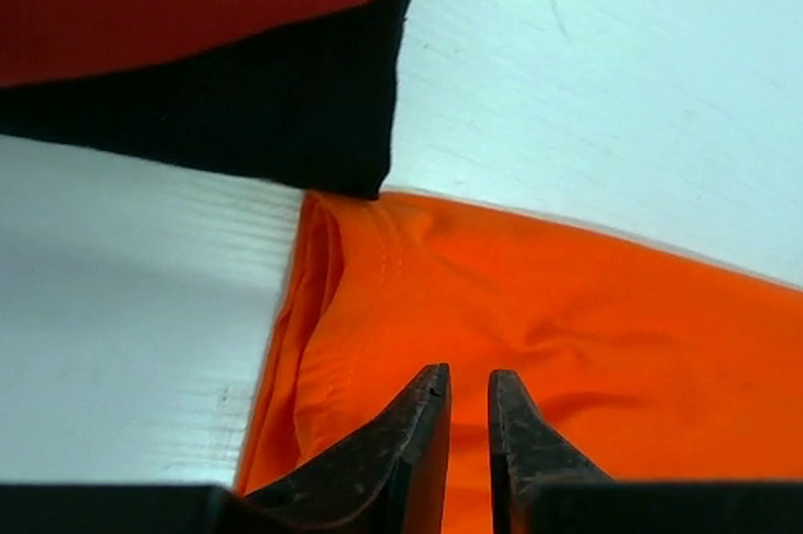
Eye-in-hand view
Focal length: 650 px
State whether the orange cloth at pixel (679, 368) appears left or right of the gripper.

Right

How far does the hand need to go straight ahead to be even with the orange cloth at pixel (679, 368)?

Approximately 7.8 cm

